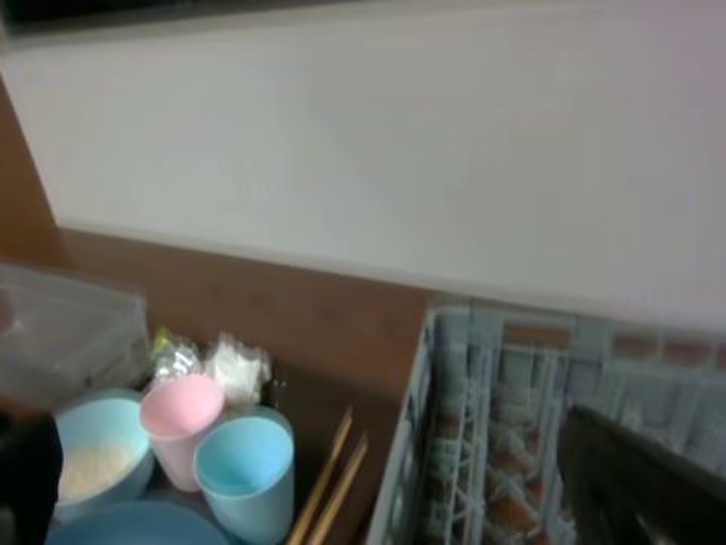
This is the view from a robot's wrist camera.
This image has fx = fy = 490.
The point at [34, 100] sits 0.87 meters from the camera.
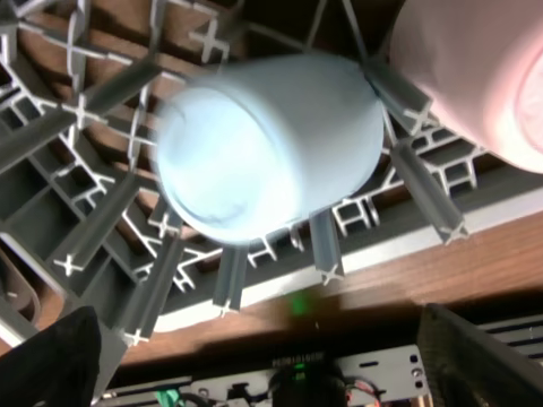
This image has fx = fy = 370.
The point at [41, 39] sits 0.20 meters from the camera.
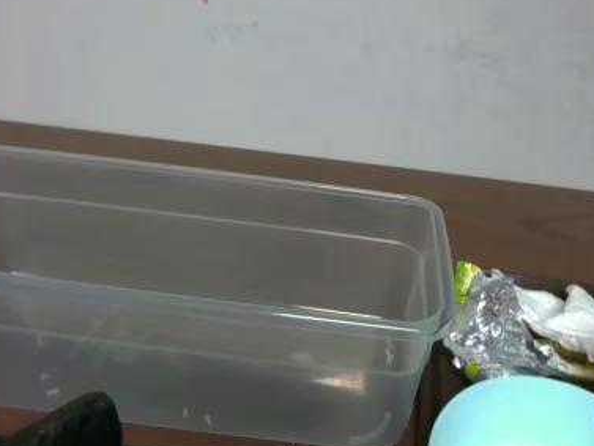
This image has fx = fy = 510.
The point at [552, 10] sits 0.50 meters from the camera.
